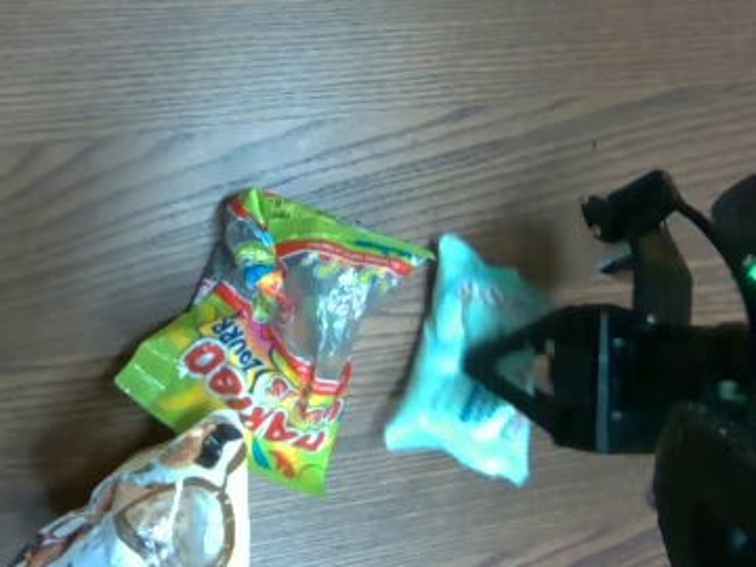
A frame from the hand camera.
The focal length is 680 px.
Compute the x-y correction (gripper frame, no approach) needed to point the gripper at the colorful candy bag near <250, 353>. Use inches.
Move 0.8 inches to the left and 6.5 inches down.
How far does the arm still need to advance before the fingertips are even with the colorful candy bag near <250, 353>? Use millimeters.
About 222 millimeters.
